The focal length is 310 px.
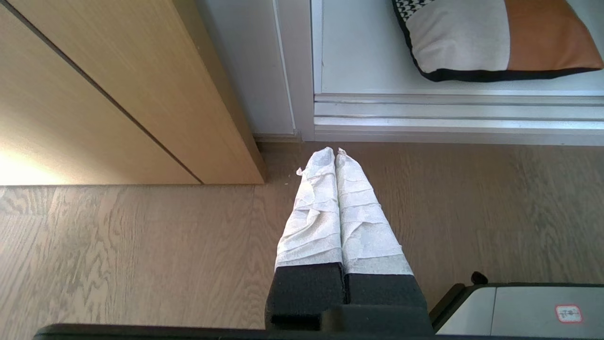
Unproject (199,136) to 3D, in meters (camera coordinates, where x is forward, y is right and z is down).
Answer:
(0.521, -0.176, -0.066)

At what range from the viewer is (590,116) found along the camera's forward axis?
2.389ft

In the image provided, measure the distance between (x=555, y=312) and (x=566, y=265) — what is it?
0.35 metres

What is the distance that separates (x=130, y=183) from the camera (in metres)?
0.76

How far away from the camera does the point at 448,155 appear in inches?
30.85

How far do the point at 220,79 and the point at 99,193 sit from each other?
0.57 meters

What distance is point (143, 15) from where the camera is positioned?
295mm

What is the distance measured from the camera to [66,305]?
0.70 metres

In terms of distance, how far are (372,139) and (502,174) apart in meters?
0.33

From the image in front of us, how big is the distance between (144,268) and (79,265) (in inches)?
6.38

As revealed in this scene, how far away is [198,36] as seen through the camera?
34.0 cm

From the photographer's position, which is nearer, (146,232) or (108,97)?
(108,97)

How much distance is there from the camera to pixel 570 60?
26.83 inches

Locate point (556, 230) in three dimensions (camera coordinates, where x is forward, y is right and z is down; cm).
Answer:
(70.7, 58.8, 12.8)

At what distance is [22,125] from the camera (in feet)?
1.63

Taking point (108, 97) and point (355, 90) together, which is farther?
point (355, 90)

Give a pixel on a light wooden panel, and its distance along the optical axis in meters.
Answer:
(118, 94), 0.414 meters

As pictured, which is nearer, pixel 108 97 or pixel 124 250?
pixel 108 97
